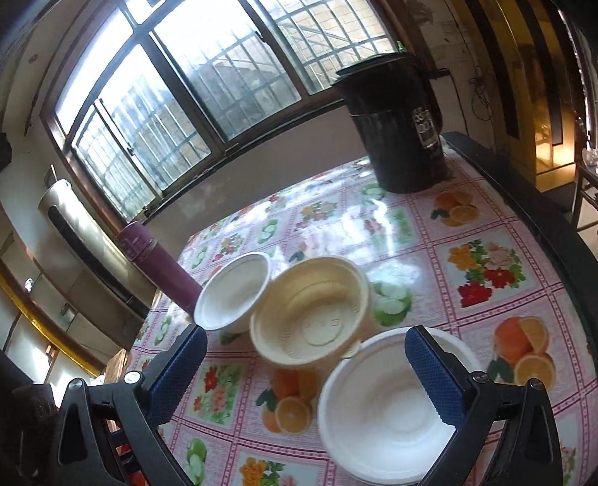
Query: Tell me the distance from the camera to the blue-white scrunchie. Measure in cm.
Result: No blue-white scrunchie in this image.
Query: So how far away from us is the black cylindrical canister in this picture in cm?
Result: 33.0 centimeters.
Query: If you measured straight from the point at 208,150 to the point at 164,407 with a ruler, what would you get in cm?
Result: 165.4 centimeters.
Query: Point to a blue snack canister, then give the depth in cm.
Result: No blue snack canister visible.
